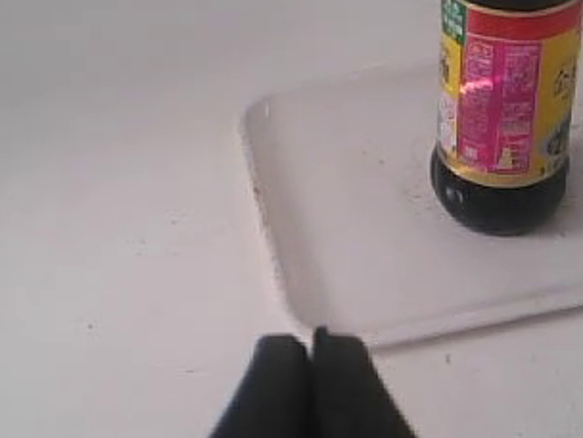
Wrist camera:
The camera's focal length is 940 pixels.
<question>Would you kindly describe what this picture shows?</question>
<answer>A dark bottle with a yellow, red and pink label stands on a white tray on a white surface, with the dark tips of a gripper visible at the bottom edge.</answer>
<question>how far apart pixel (50, 54) and pixel (275, 390)
(Unit: centimeters)</question>
<answer>Somewhere around 54.9 centimetres.</answer>
<question>Roughly how far is pixel (338, 91) from the bottle at (516, 22) in the actual scene? (Unit: centimeters)</question>
<answer>Looks like 19.5 centimetres.</answer>
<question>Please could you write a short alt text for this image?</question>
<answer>A dark bottle with a colourful label on a white tray, seen from above a gripper.</answer>
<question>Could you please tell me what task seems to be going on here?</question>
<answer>Possibly reaching for an item</answer>
